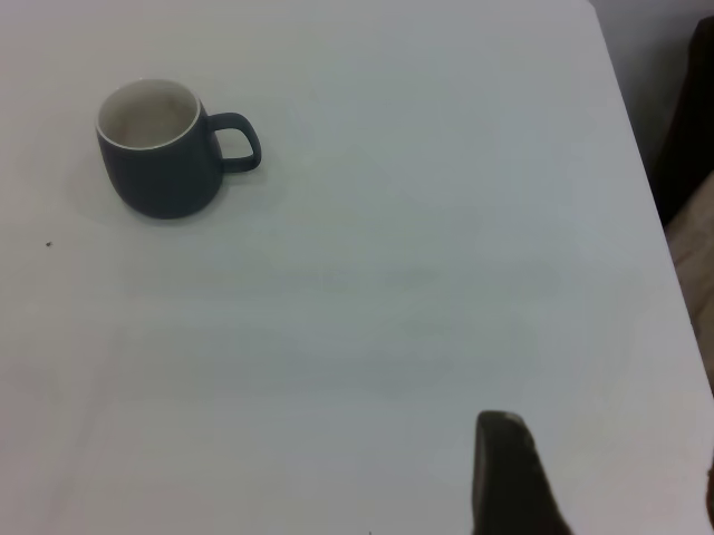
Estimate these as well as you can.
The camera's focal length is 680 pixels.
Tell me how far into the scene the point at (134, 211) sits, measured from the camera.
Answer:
58.2 centimetres
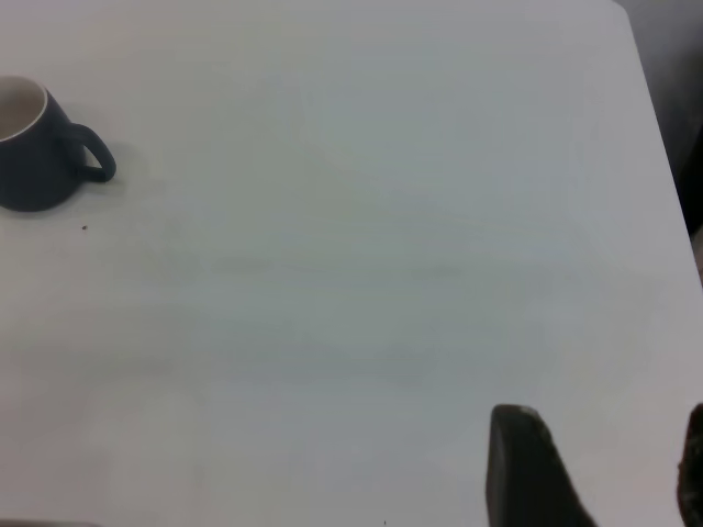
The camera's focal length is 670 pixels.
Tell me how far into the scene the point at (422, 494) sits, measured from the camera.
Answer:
45.4 centimetres
